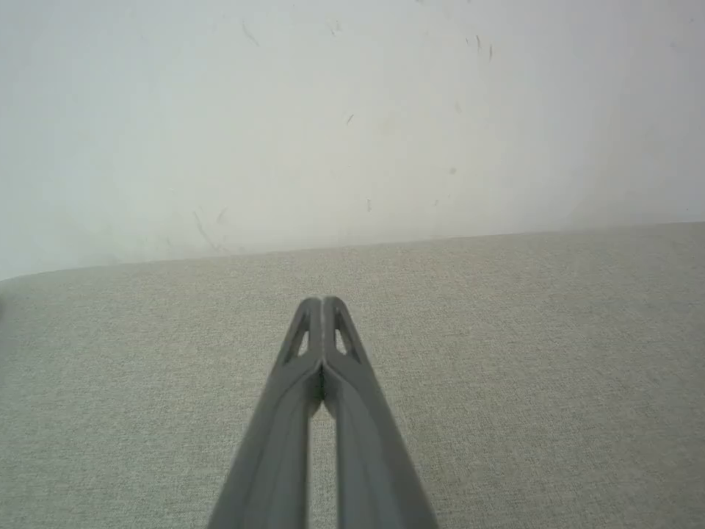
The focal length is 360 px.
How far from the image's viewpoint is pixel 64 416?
23.6 cm

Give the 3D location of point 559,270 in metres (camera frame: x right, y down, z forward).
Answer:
(0.212, 0.007, 0.375)

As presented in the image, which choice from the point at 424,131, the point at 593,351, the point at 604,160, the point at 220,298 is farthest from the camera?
the point at 604,160

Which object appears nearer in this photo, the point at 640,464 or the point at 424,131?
the point at 640,464

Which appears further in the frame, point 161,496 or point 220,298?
point 220,298

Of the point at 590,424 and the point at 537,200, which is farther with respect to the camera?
the point at 537,200

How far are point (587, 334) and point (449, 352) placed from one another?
116 mm

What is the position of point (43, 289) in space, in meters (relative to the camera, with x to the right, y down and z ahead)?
(-0.355, 0.028, 0.387)

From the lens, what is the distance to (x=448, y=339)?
289 mm

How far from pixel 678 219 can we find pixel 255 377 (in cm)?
75.7

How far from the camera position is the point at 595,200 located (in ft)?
1.961

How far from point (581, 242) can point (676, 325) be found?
15.4 cm

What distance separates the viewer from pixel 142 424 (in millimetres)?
229

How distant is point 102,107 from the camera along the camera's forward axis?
45.0 centimetres

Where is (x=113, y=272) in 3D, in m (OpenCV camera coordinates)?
(-0.285, 0.009, 0.412)

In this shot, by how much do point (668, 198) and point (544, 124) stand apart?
28.4 cm

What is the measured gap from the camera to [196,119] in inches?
18.57

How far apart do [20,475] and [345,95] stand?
1.604 ft

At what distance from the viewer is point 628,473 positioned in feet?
0.658

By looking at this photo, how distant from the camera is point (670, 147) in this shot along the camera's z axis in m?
0.559

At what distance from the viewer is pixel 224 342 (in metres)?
0.293

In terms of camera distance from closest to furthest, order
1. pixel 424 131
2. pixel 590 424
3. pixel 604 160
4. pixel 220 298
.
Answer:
pixel 590 424 < pixel 220 298 < pixel 424 131 < pixel 604 160

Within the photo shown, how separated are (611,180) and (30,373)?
773mm
